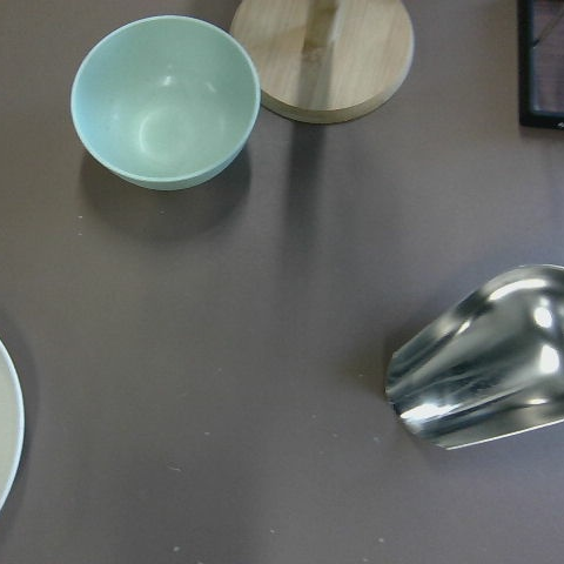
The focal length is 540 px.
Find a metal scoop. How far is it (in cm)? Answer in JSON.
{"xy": [497, 369], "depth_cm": 35.3}
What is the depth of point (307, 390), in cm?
38.1
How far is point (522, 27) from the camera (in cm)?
44.7
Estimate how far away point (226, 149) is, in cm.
39.9
